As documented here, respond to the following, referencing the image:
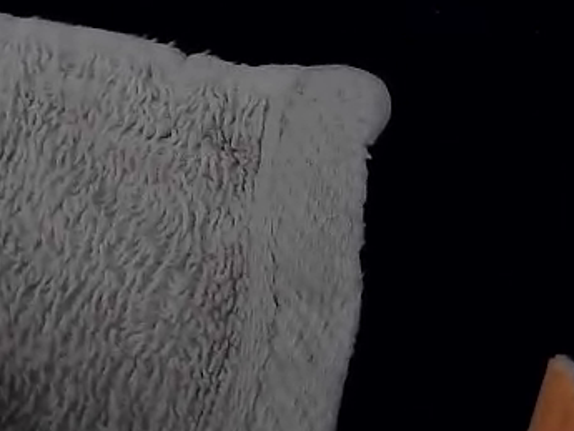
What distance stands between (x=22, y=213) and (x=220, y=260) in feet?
0.101

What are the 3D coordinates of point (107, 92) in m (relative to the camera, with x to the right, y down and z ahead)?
(-0.026, -0.018, 0.134)

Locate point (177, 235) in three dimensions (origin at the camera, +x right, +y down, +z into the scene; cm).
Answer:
(-1.5, 0.3, 12.5)

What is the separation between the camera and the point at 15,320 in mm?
125

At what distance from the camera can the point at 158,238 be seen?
0.411 ft

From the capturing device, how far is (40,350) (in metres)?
0.123

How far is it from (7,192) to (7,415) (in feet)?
0.108

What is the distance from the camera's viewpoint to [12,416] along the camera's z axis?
0.121 m

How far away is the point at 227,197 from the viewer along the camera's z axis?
12.5 centimetres

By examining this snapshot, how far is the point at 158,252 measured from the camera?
0.409ft

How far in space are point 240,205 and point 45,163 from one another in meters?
0.030

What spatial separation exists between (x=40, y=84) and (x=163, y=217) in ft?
0.100

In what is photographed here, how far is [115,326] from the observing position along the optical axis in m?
0.123

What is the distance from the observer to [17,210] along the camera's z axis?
0.130 meters

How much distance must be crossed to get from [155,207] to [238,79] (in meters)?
0.022

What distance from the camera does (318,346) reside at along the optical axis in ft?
0.385

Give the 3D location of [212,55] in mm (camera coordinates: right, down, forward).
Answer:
(-11, -24, 135)
